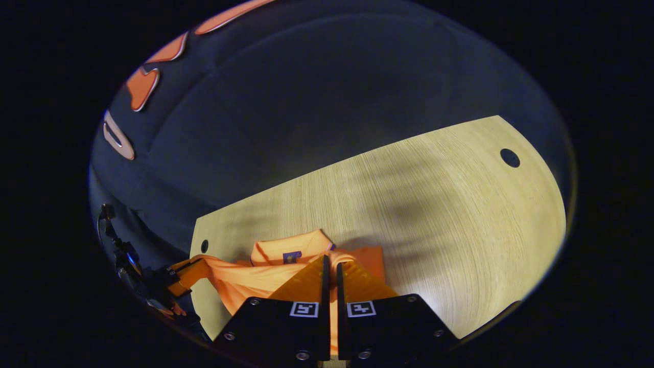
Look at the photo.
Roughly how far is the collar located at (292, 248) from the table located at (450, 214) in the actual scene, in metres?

0.25 metres.

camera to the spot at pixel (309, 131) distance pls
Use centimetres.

24 centimetres.

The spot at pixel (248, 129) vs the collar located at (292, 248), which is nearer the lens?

The spot at pixel (248, 129).

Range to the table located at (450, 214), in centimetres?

18 centimetres.

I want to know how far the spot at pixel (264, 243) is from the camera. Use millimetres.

276 millimetres.

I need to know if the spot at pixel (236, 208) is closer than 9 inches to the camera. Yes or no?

No.

